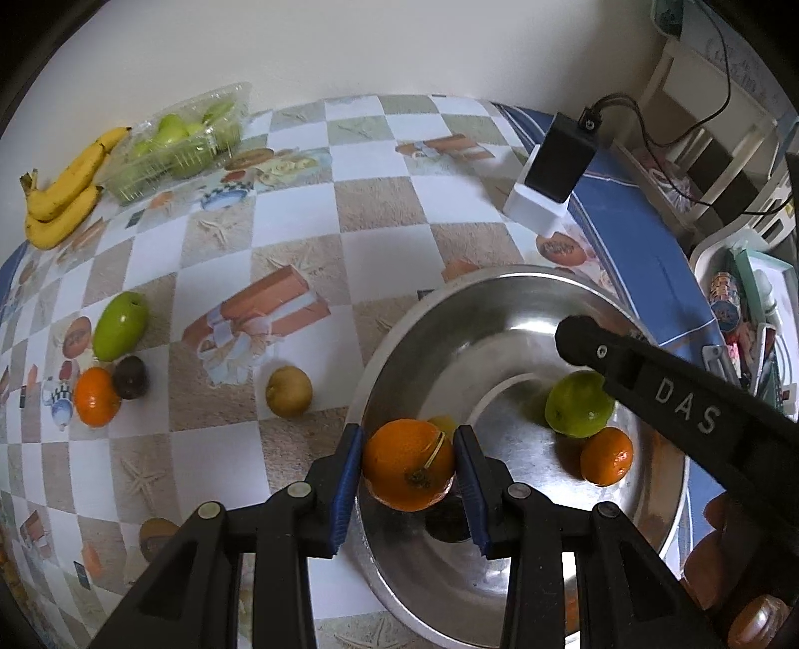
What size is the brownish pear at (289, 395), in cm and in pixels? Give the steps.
Physical span ≈ 2.7 cm
Opposite edges: (289, 365), (289, 418)
Apparent span = 418 - 365 = 53 px
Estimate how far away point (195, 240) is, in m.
0.193
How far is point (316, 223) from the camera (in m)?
0.207
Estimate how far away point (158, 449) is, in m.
0.141
